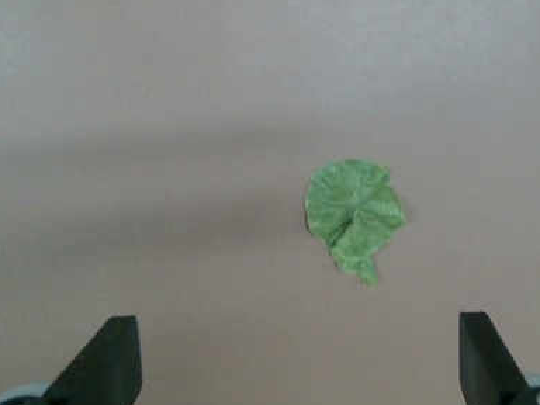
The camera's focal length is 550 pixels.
The sideways correction needed to align the end effector with the leaf located at [353, 208] is 3.4 cm to the right.
Depth-wise, along the approach, the leaf located at [353, 208] lies in front of the fingers by 43.5 cm.
